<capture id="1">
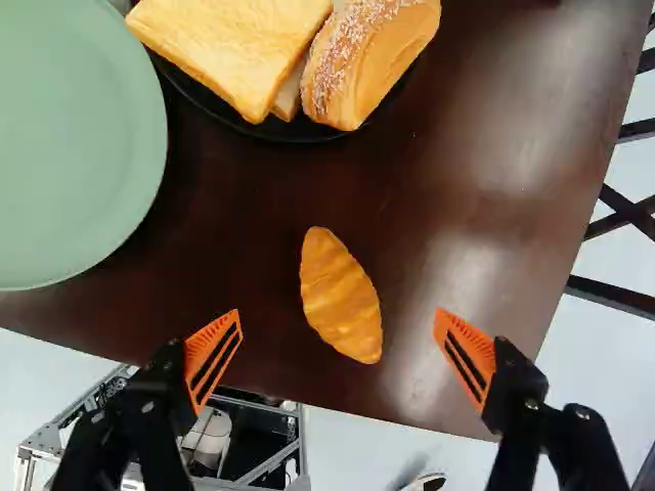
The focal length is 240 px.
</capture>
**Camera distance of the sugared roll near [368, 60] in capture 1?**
6.8 inches

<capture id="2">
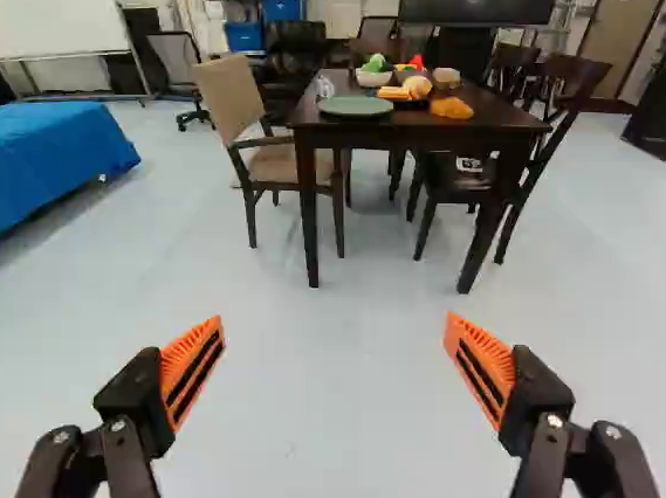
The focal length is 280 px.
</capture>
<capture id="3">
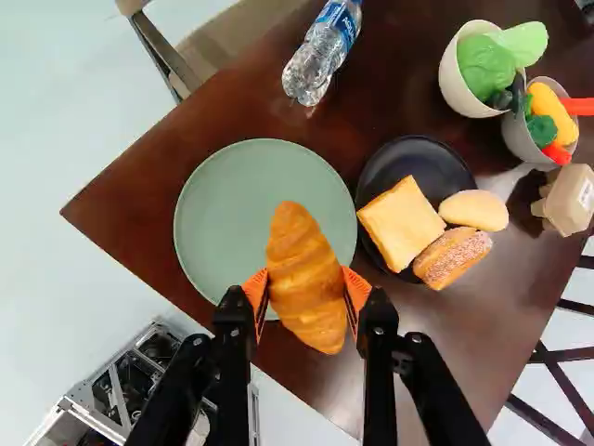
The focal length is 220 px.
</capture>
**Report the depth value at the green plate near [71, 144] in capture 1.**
7.4 inches

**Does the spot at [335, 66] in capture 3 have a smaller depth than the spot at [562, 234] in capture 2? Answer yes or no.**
Yes

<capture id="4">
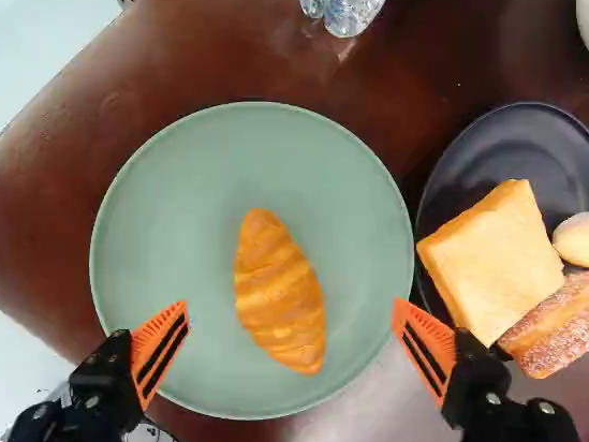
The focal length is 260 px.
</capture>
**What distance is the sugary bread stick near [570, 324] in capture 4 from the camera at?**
8.4 inches

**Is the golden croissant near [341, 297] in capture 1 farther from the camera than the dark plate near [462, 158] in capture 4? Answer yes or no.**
No

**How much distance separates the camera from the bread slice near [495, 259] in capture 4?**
8.5 inches

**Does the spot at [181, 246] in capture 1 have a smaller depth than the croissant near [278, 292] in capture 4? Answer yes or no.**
No

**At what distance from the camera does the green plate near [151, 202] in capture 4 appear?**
7.5 inches

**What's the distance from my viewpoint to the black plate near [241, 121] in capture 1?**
8.1 inches

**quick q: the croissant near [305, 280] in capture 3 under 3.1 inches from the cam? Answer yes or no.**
No

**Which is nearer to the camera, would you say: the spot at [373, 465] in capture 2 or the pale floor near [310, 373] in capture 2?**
The spot at [373, 465] in capture 2

